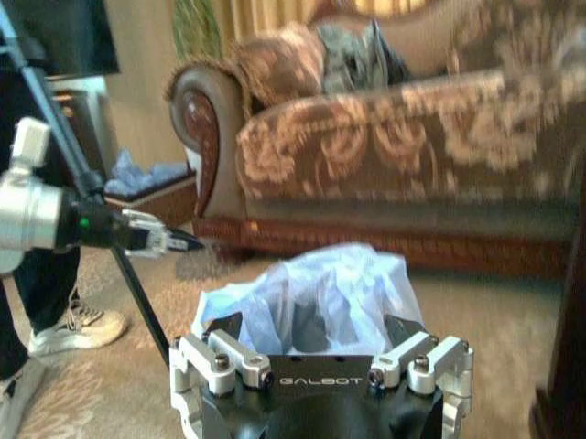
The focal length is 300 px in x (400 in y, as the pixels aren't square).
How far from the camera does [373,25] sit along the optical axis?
49.80 inches

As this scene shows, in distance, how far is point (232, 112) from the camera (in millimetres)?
1087

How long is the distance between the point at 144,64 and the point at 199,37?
3.077 ft

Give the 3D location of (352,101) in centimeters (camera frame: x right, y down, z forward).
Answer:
(16.3, -27.2, 86.2)

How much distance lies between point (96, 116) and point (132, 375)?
83.10 inches

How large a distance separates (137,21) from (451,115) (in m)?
2.725

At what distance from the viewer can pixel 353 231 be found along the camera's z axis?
0.978 m

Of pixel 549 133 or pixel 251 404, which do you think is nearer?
pixel 251 404

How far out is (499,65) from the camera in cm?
112.6

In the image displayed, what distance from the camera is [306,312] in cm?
49.2

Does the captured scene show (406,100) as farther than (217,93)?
No

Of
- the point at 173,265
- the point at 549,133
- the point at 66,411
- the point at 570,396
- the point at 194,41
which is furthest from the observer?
the point at 194,41

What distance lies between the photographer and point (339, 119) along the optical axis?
0.860m

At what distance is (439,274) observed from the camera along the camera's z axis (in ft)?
3.254

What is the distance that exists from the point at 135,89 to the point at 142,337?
2.197 m

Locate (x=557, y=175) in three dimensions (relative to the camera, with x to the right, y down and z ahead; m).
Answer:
(0.580, -0.085, 0.659)

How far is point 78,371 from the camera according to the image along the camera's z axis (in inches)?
33.61
